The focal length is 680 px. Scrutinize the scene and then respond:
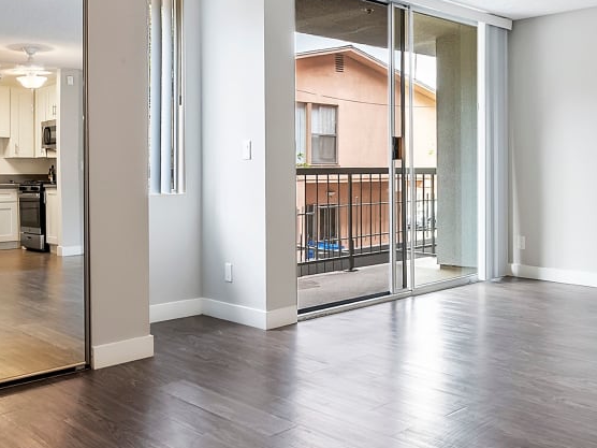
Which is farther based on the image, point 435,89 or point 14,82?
point 435,89

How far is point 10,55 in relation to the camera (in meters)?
3.61

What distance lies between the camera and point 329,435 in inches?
108

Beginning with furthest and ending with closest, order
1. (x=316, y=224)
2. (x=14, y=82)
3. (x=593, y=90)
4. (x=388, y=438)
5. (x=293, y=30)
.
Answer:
(x=316, y=224) > (x=593, y=90) > (x=293, y=30) > (x=14, y=82) > (x=388, y=438)

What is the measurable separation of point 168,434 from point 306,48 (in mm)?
2887

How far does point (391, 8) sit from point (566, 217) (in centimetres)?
242

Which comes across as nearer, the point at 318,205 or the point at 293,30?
the point at 293,30

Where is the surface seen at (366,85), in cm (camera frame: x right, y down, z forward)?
(54, -110, 532)

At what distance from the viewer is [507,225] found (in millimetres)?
6306

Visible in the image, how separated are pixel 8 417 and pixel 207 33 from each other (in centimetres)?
280

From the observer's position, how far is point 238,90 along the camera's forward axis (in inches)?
184

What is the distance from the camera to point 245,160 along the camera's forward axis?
4.66 m

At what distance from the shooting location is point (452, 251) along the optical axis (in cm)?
615

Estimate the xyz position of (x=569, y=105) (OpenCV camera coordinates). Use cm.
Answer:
(240, -104, 567)

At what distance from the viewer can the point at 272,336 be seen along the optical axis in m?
4.40

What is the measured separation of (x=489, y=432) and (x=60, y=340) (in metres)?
2.25

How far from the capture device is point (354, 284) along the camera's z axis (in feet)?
19.5

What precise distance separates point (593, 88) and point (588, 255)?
146 cm

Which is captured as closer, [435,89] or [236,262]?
[236,262]

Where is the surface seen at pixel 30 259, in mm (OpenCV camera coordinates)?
(-1279, 158, 3709)

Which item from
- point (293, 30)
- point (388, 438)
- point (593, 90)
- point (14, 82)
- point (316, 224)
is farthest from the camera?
point (316, 224)

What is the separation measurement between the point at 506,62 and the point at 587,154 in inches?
48.2

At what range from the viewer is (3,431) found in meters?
3.07
